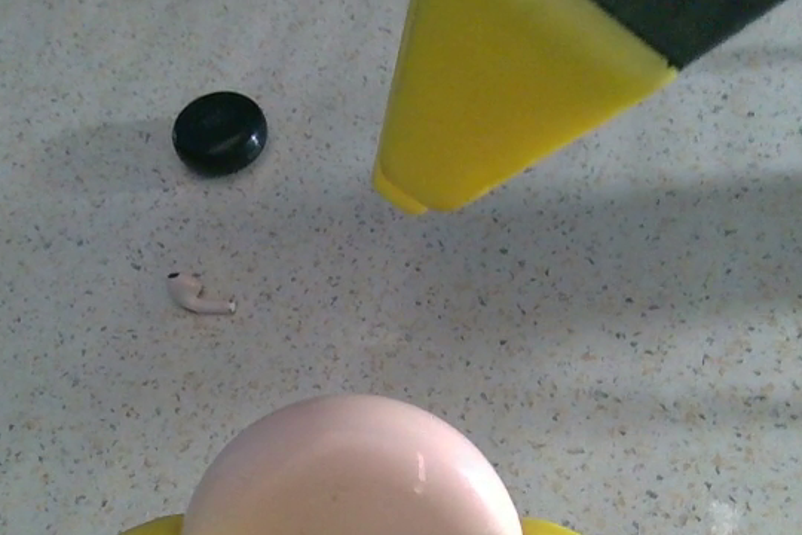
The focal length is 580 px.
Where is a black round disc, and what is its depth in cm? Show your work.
Pixel: (220, 133)
Endpoints: (173, 134), (266, 134)
Apparent span = 266 - 173 = 93 px
Actual span ≈ 4.8 cm
Depth = focal length · actual span / apparent span = 580 · 4.8 / 93 = 29.9 cm
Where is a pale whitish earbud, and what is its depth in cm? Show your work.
Pixel: (184, 289)
Endpoints: (167, 279), (224, 314)
Apparent span = √((224 - 167)² + (314 - 279)²) = 67 px
Actual span ≈ 2.9 cm
Depth = focal length · actual span / apparent span = 580 · 2.9 / 67 = 25.1 cm
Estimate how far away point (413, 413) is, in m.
0.077
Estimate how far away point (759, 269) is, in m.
0.248
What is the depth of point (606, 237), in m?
0.263
